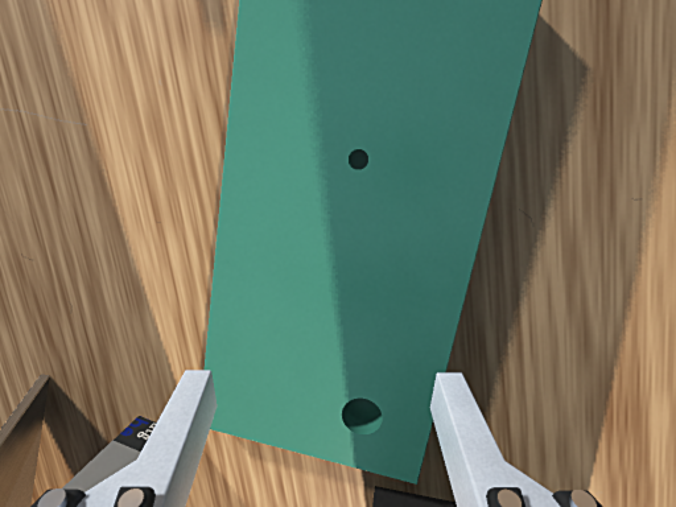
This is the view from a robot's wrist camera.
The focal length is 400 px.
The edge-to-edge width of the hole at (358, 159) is 0.8 centimeters.
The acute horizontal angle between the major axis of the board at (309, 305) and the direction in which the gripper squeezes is 82°.
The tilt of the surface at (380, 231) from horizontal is 0°.
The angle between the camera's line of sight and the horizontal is 75°.
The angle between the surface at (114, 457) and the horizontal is 90°.
